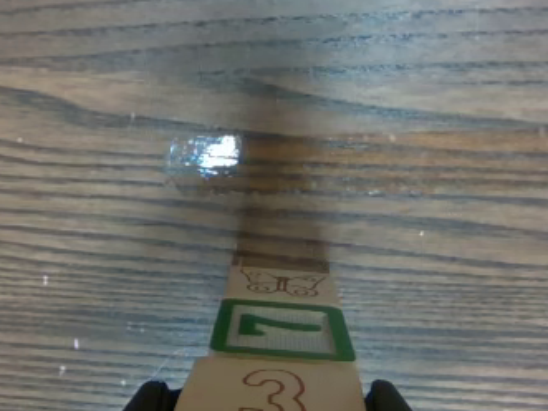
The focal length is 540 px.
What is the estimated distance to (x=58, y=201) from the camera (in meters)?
0.16

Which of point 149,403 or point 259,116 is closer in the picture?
point 149,403

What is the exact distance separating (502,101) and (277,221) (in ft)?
0.23

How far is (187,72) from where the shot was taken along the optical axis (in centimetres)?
15.2

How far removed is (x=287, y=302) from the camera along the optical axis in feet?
0.44

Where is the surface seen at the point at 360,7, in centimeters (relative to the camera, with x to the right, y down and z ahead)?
(2.3, -5.4, 14.9)

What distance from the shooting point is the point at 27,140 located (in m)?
0.15

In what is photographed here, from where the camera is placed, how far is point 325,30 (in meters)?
0.15

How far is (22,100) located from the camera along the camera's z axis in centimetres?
15.3

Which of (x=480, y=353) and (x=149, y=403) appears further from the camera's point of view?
(x=480, y=353)

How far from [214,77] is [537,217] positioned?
103 mm

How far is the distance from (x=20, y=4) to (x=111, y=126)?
0.04 meters

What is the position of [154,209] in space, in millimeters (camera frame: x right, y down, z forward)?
(-36, 1, 160)

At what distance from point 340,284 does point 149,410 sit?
0.09 meters

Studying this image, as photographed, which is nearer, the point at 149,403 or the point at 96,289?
the point at 149,403

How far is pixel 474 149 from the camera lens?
157 millimetres

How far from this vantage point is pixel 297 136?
0.16 metres

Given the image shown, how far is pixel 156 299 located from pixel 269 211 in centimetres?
4.5

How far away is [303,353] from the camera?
10.5 cm

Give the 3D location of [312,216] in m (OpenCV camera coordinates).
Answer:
(0.011, 0.003, 0.160)
